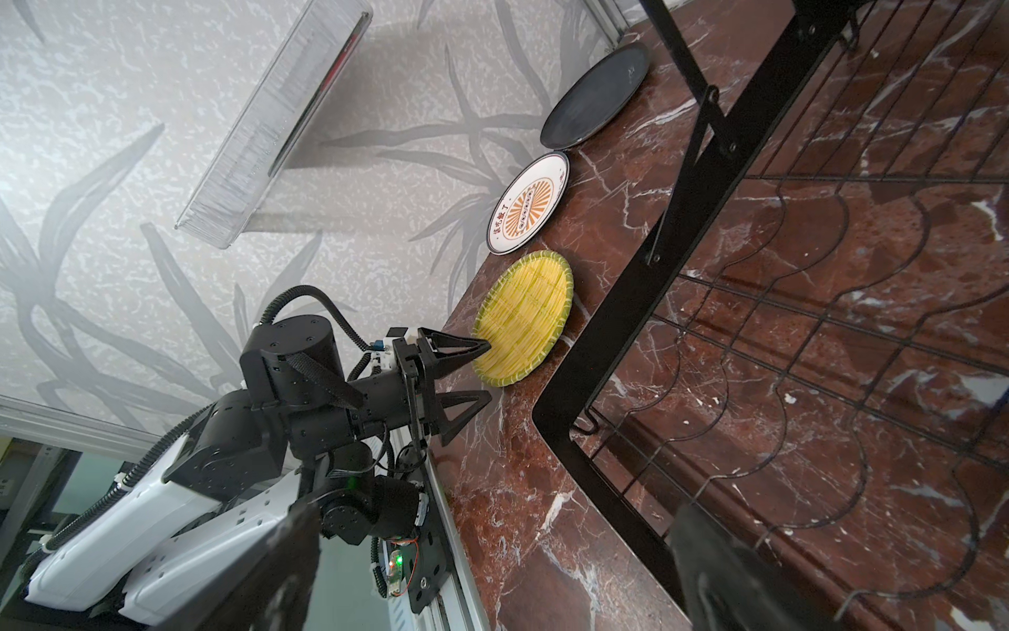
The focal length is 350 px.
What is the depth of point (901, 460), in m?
0.18
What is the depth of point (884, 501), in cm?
18.0
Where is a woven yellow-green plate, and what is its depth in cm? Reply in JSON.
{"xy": [523, 312], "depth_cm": 47.1}
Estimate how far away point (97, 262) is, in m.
0.51
